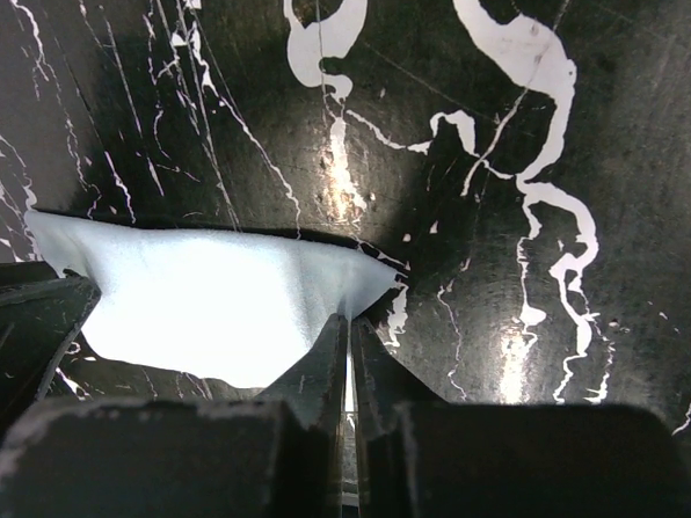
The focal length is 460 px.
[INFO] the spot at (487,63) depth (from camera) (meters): 0.100
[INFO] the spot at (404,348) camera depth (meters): 0.151
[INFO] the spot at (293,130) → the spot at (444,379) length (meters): 0.095
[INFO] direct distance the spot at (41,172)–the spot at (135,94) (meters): 0.054
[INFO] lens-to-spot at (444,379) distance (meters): 0.154
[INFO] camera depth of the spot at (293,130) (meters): 0.121
